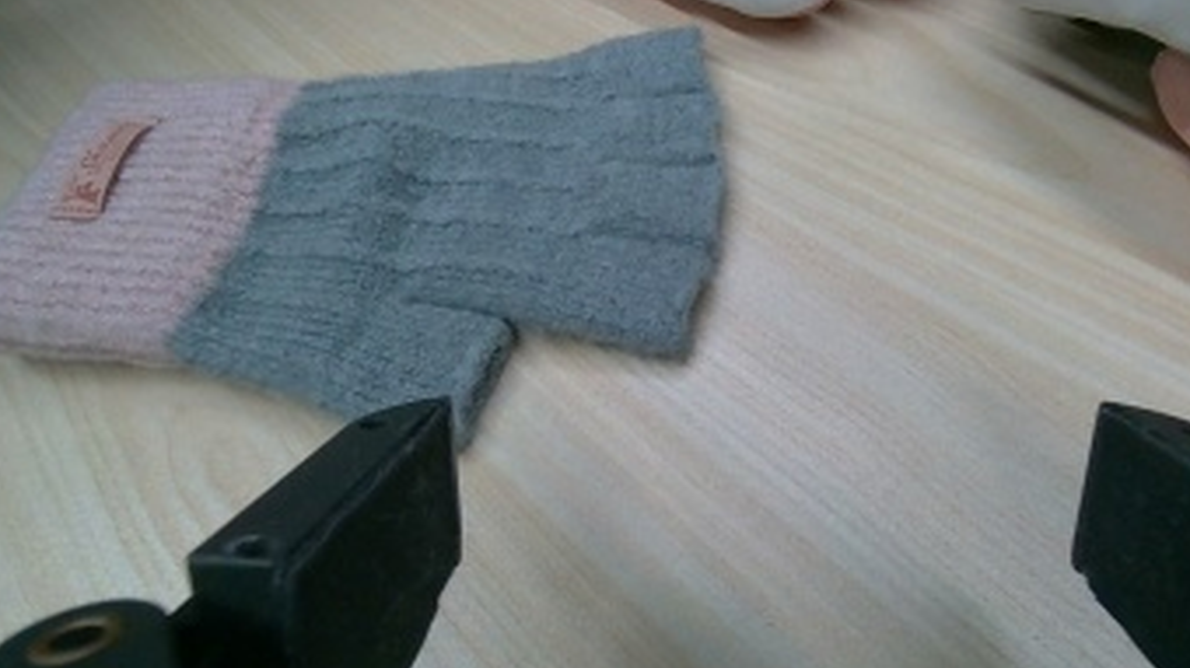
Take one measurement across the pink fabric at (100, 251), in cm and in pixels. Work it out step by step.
True size ≈ 7.3 cm
Opposite edges: (40, 350), (203, 85)
Size in the image = √((203 − 40)² + (350 − 85)²) = 311 px
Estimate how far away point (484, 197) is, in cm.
16.7
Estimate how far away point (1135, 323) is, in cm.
14.5
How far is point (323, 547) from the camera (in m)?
0.064
